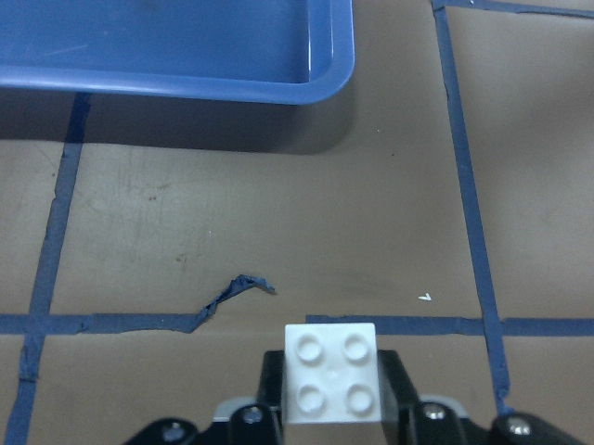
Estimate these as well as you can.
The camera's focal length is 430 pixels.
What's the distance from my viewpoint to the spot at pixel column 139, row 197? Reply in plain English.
24.6cm or so.
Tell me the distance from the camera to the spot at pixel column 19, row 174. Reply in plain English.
Roughly 24.3cm from the viewpoint.
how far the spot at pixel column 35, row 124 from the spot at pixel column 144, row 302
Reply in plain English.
Roughly 12.9cm in a straight line.
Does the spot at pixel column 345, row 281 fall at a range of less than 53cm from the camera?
yes
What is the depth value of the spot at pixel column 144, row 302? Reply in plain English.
It's about 22.5cm away.
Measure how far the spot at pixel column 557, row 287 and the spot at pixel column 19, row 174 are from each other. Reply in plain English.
Somewhere around 31.6cm.
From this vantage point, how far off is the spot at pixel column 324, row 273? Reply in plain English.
24.0cm from the camera.
